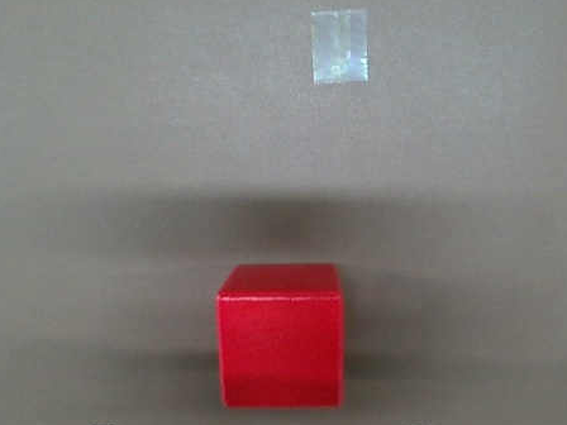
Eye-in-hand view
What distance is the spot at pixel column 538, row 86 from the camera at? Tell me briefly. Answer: Estimated at 216 mm.
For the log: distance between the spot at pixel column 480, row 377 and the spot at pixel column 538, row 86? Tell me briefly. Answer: The distance is about 139 mm.
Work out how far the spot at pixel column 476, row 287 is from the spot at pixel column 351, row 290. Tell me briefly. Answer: Just about 60 mm.
